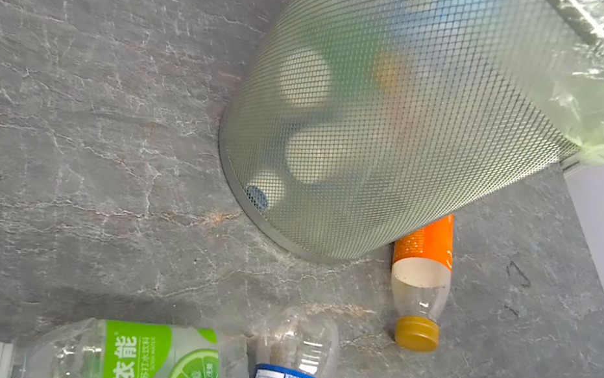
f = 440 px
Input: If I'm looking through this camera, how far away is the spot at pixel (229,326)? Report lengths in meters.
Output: 0.354 m
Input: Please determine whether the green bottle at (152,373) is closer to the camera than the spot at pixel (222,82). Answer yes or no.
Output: yes
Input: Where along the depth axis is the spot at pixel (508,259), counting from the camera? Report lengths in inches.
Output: 25.3 in
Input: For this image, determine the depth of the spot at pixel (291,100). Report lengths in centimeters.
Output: 34.3 cm
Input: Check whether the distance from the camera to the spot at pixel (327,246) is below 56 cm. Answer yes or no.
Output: yes
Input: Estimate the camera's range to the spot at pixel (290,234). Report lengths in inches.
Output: 15.9 in
